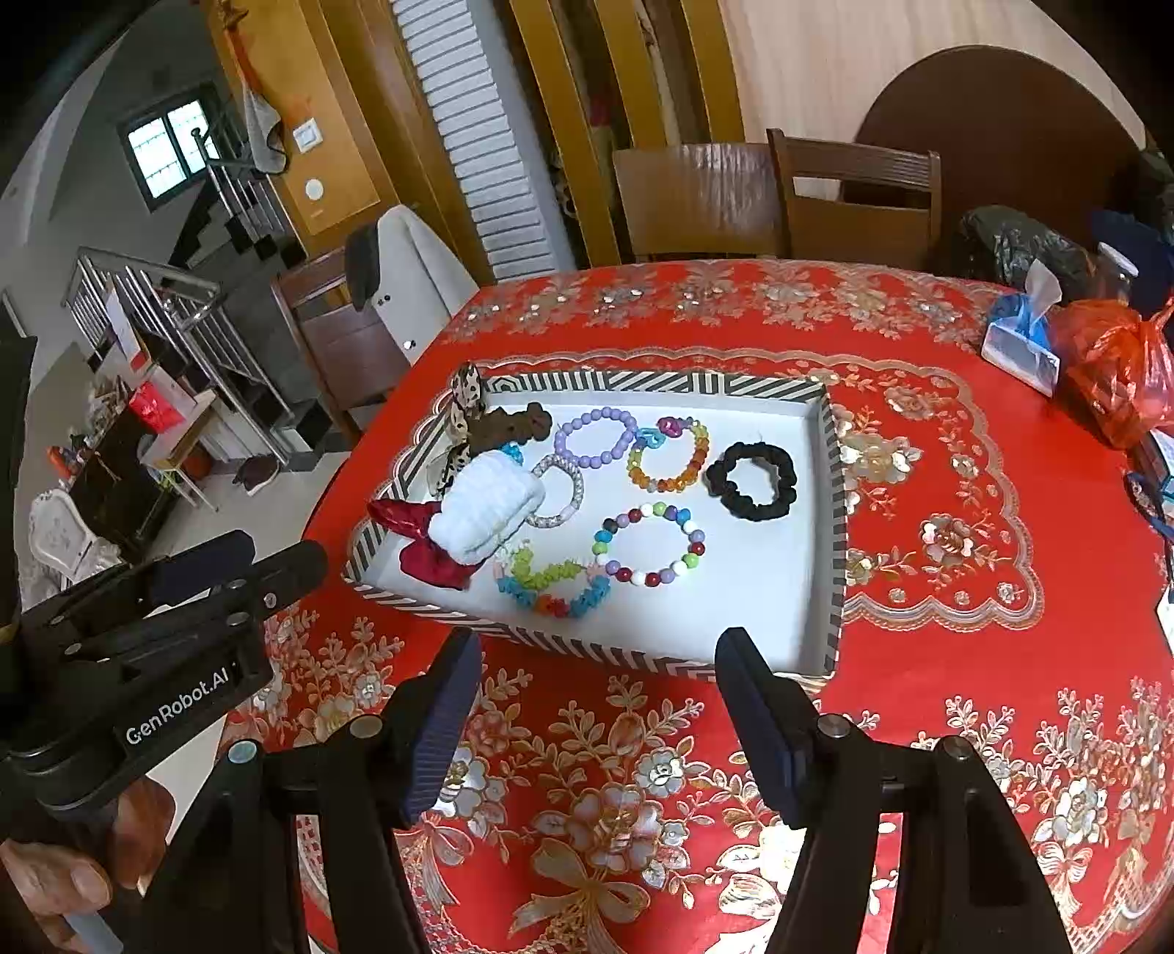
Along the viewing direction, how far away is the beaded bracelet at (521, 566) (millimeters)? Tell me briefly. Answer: I'd say 310 mm.
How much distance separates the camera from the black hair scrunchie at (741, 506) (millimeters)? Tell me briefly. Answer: The depth is 290 mm.
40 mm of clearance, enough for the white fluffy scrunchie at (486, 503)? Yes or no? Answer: no
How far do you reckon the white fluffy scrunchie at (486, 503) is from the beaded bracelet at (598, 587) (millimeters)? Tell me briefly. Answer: Approximately 94 mm.
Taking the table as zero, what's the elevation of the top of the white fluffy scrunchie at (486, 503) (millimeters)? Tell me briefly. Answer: Its top is 49 mm up.
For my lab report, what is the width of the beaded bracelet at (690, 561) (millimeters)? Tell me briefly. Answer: Probably around 69 mm.
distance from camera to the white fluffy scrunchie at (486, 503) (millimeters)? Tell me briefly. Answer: Approximately 303 mm.
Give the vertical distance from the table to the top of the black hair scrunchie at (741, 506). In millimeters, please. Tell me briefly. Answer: It reaches 23 mm.
